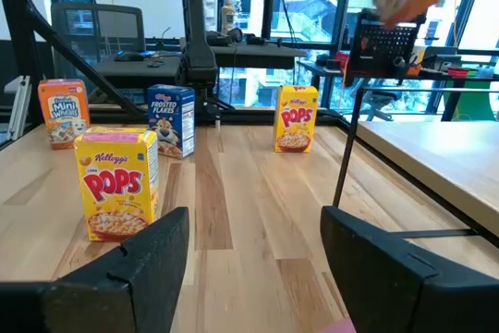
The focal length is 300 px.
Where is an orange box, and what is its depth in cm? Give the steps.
Location: (61, 92)
Opposite edges: (60, 80), (70, 147)
Size in pixels = sqrt((70 - 60)^2 + (147 - 80)^2) = 68 px
True size: about 12.6 cm
Depth = focal length * true size / size in pixels = 300 * 12.6 / 68 = 55.6 cm
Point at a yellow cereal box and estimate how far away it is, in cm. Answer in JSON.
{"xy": [115, 151], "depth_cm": 29.6}
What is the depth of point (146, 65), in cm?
118.0
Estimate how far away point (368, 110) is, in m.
3.571
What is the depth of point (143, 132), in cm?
30.8
